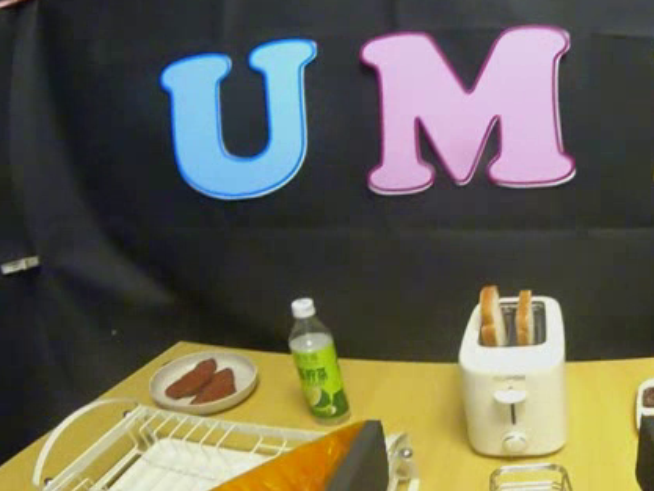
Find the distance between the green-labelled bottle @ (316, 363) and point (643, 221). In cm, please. 59.3cm or so.
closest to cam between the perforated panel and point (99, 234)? I don't see any perforated panel in this image.
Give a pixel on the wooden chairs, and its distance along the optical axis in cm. I'd need a view that shows the wooden chairs, and this one doesn't.
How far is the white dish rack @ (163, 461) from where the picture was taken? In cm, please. That's 63.0cm.
